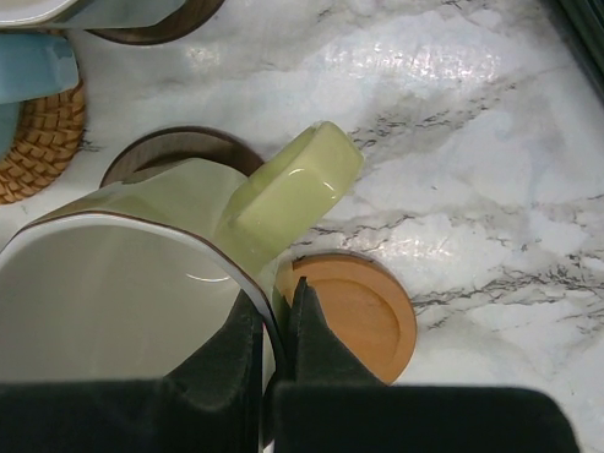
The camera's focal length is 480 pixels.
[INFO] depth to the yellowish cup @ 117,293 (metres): 0.172
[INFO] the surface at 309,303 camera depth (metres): 0.127
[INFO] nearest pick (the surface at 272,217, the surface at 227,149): surface at 272,217
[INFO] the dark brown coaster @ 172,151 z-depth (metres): 0.216
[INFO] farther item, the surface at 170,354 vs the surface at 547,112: surface at 547,112
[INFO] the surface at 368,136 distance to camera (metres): 0.223
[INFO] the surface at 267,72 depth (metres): 0.212
